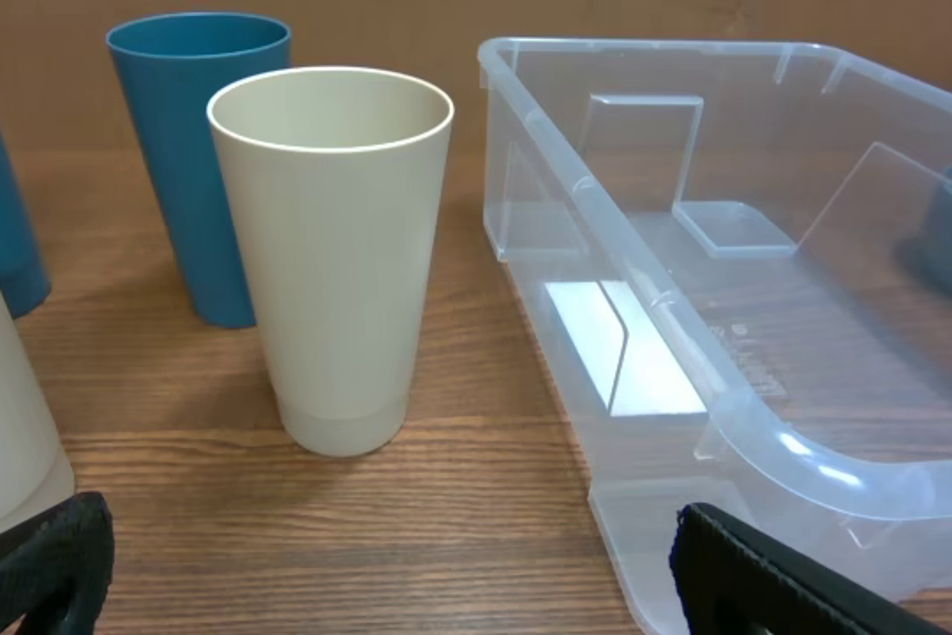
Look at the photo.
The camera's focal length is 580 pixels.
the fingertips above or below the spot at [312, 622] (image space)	above
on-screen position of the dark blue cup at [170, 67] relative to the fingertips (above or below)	above
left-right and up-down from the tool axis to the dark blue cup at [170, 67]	103 millimetres to the left, 61 millimetres up
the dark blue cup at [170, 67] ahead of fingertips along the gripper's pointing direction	209 millimetres
